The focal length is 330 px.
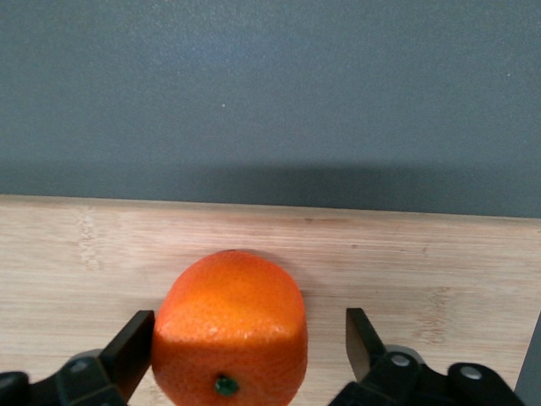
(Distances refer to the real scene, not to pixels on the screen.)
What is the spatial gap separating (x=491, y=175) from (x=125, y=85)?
18.8 centimetres

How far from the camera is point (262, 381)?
0.403 ft

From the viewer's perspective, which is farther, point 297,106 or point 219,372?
point 297,106

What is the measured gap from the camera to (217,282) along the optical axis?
0.134 meters

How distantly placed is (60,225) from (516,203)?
0.236 m

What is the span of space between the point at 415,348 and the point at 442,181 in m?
0.093

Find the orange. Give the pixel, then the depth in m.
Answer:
[230, 326], 0.122 m

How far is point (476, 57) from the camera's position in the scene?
5.92 inches

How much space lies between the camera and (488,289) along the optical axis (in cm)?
17.0

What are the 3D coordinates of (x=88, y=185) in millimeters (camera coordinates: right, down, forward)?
(-97, -11, 170)

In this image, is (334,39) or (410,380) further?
(334,39)

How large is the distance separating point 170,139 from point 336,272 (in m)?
0.108

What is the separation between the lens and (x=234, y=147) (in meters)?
0.164

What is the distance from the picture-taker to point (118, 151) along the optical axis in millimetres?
165

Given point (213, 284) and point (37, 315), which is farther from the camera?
point (37, 315)

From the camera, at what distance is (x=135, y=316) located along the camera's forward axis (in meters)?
0.142

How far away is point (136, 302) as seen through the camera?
0.575ft

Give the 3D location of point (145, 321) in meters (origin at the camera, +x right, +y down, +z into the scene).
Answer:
(-0.055, 0.050, 0.140)
